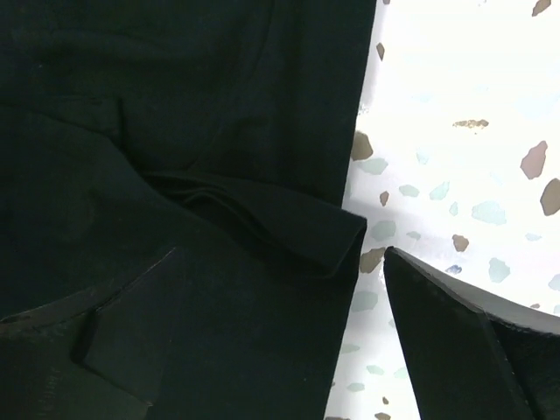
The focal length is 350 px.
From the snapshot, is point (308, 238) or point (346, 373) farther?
point (346, 373)

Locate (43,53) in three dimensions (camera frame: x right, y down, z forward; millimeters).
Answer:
(-137, -91, 190)

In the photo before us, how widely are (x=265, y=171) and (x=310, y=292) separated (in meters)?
0.073

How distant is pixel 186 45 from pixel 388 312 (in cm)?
19.7

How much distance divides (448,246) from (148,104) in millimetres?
195

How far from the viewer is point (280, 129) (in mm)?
193

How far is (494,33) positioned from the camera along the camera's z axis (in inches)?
7.03

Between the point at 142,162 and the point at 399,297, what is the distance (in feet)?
0.532

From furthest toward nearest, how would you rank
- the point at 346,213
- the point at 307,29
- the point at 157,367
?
the point at 307,29, the point at 346,213, the point at 157,367

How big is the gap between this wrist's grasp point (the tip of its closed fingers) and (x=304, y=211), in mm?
28

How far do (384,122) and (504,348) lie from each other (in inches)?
5.94

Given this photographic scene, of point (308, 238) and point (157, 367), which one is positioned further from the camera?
point (308, 238)

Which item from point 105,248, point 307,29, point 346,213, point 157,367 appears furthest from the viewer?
point 105,248

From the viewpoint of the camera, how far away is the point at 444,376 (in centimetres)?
9.3

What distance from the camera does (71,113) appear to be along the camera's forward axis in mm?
208

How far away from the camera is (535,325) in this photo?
0.066m

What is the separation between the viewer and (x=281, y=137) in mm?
193

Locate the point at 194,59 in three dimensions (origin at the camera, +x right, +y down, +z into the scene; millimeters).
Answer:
(-52, -87, 191)

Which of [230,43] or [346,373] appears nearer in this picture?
[230,43]

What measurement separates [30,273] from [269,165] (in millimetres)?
186

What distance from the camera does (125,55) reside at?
0.189 m

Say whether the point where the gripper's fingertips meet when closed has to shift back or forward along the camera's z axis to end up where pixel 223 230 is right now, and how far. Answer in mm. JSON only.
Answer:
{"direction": "forward", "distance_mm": 43}

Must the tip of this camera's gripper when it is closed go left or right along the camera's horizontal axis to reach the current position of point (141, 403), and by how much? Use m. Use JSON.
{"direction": "left", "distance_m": 0.044}

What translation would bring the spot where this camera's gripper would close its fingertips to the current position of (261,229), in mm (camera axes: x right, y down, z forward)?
(-12, -11, 27)

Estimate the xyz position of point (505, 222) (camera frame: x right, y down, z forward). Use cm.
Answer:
(12.5, 0.4, 19.5)

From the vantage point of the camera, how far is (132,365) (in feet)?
0.327

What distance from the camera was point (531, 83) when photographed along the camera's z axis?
0.591ft
